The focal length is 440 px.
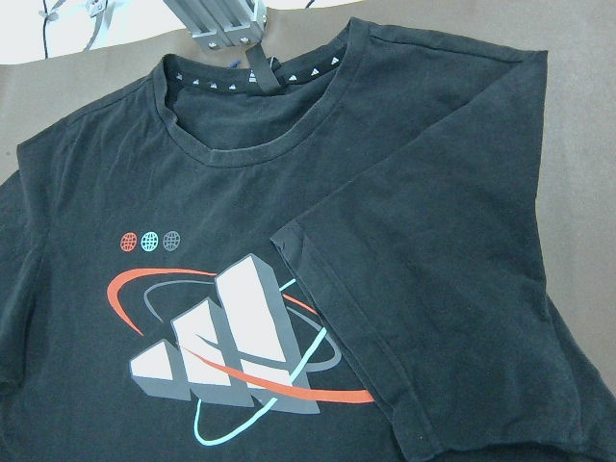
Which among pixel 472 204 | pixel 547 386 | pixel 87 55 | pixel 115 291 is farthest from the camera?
pixel 87 55

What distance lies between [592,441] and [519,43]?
0.880 ft

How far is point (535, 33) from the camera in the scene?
32.6 cm

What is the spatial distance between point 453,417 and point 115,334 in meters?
0.28

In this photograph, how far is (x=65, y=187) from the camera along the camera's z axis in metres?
0.44

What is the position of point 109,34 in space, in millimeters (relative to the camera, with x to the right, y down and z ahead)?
(-284, -278, 632)

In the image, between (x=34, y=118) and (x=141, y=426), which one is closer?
(x=141, y=426)

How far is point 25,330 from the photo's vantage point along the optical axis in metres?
0.41

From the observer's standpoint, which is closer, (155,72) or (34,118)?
(155,72)

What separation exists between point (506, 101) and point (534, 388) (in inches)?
7.53

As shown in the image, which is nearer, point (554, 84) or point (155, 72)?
point (554, 84)

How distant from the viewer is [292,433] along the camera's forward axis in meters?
0.31

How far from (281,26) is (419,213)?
0.713 ft

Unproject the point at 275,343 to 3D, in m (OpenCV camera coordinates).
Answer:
(-0.025, 0.085, 0.332)

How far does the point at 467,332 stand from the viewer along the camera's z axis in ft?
0.91

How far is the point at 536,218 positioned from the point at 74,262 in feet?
1.29

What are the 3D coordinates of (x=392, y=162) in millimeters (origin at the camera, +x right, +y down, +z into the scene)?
(63, -51, 335)

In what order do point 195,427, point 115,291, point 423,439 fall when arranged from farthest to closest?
point 115,291, point 195,427, point 423,439

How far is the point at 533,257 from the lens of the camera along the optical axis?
28.0 centimetres

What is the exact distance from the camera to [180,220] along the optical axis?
38.9 centimetres

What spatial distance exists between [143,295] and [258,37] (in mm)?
249

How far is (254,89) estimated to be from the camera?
0.39 meters

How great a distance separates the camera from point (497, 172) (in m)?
0.30
